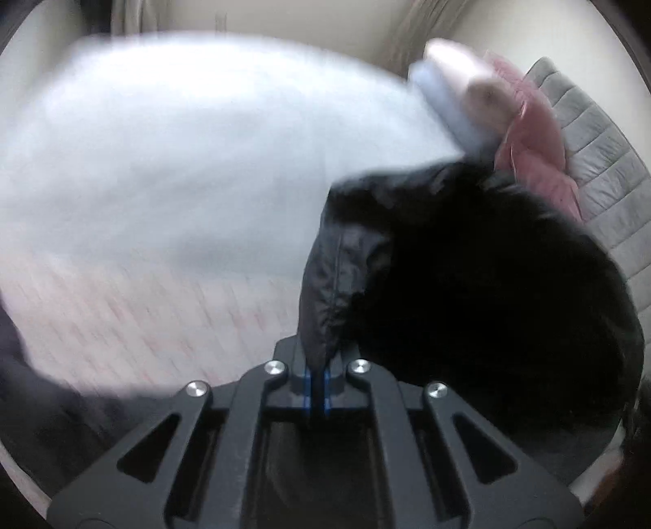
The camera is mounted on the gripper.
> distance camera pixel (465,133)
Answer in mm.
703mm
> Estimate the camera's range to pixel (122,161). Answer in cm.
31.7cm
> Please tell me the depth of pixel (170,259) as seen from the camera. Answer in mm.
288mm
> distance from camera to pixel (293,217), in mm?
381mm
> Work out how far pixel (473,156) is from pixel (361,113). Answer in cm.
43.5cm
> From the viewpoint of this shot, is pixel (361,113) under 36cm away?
no
